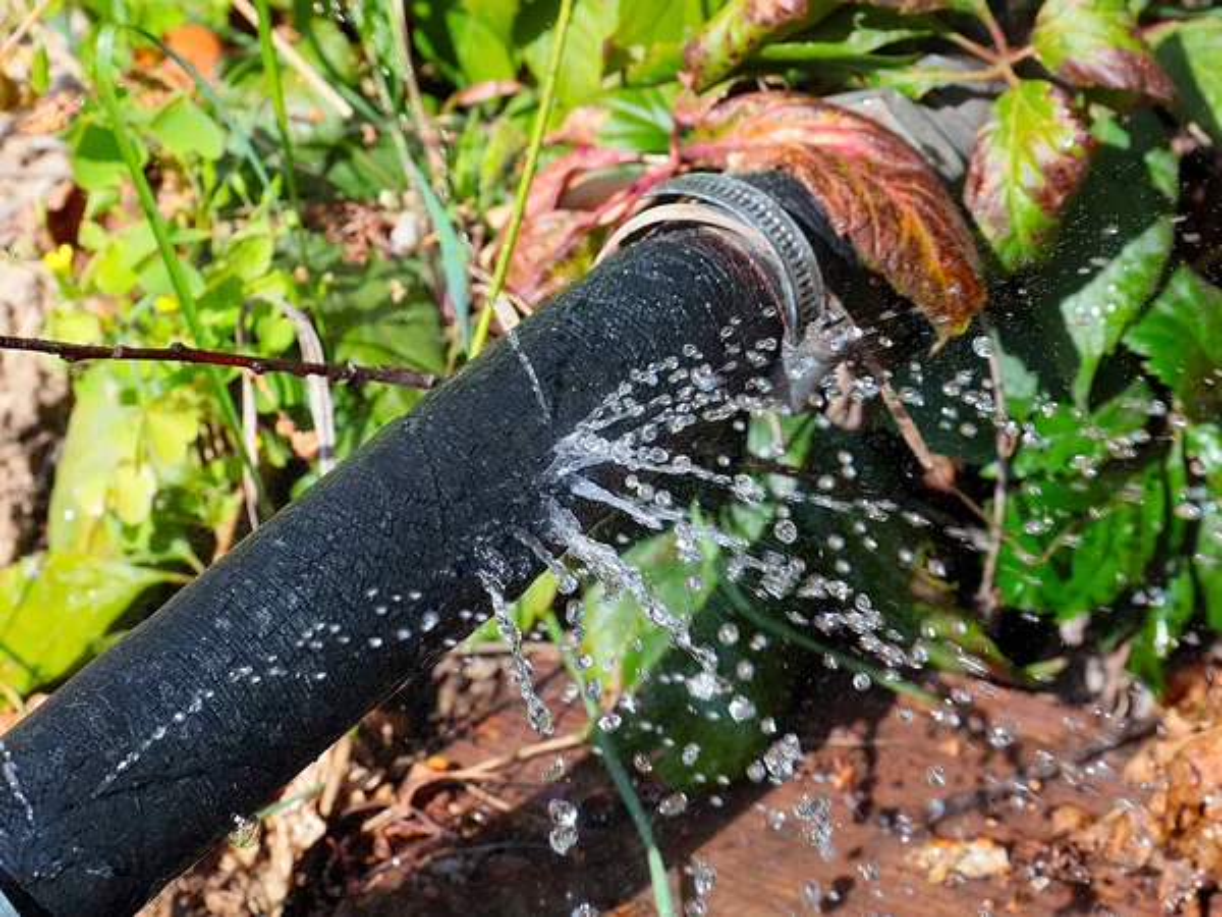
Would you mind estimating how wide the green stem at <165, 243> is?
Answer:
0.3 cm
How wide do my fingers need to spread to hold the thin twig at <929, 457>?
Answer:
0.3 cm
